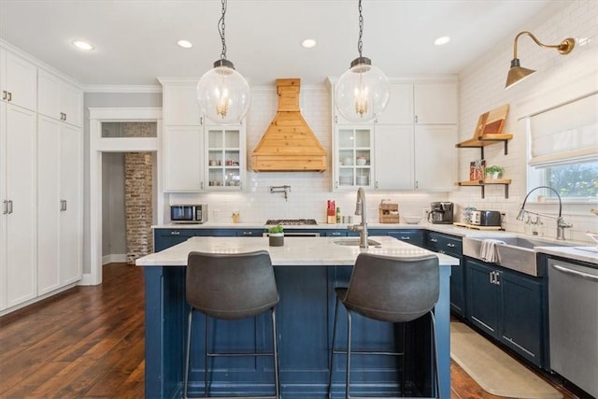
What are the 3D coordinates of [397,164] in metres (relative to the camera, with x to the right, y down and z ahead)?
(1.39, -0.49, 4.20)

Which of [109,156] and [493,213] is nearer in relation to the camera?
[493,213]

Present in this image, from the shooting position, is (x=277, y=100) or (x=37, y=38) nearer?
(x=37, y=38)

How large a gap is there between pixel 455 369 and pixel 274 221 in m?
2.65

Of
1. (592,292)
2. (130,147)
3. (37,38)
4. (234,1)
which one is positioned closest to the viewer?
(592,292)

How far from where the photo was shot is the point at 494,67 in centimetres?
344

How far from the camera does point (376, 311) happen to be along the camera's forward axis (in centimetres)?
143

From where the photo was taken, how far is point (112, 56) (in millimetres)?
3527

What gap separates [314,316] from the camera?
1.87 metres

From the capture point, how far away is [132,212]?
5918mm

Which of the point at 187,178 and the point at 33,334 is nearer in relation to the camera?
the point at 33,334

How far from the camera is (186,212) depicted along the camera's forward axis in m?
4.07

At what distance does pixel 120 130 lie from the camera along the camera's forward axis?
15.0 ft

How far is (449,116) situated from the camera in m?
4.18

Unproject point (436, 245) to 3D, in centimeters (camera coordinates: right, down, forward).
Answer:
(164, 55, 354)

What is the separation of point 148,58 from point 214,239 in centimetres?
258

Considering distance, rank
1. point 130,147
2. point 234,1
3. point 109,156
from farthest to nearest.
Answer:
point 109,156
point 130,147
point 234,1

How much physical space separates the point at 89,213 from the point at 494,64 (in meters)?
5.75

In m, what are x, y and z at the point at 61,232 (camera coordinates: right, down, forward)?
(-3.18, 0.44, 3.97)

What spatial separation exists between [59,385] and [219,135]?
319 cm

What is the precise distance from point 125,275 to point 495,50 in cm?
615

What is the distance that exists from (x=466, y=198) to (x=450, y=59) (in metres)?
1.78

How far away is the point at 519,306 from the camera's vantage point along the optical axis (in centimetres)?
225
